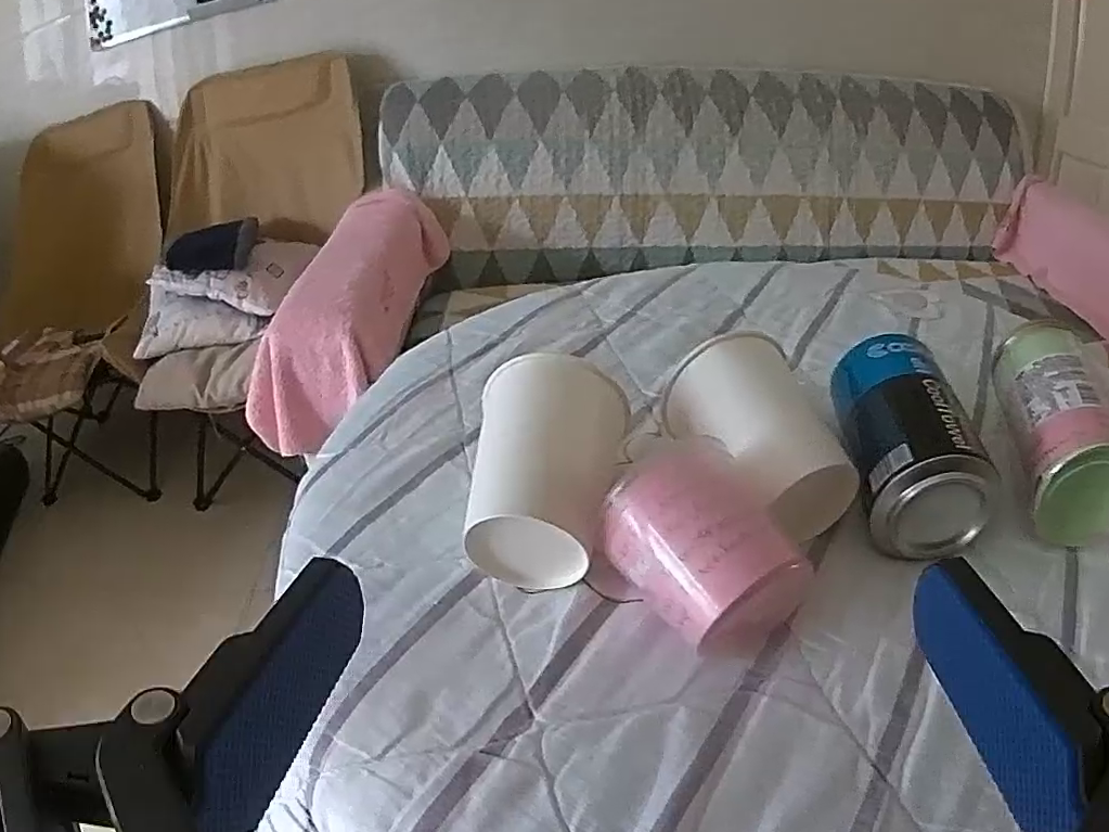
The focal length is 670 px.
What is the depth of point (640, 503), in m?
0.242
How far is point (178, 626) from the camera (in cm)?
102.1
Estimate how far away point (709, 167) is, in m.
1.368
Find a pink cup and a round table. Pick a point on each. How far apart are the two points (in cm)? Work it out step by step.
Pink cup: at (704, 558), depth ~ 22.4 cm
Round table: at (649, 796), depth ~ 18.8 cm
Gap across the image ~ 7.8 cm
Depth gap = 22.4 - 18.8 = 3.6 cm
Distance = sqrt(gap across the image**2 + depth gap**2) = sqrt(7.8**2 + 3.6**2) = 8.6 cm
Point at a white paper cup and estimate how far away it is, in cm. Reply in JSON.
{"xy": [541, 471], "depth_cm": 25.9}
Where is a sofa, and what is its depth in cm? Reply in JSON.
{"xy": [704, 178], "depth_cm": 137.1}
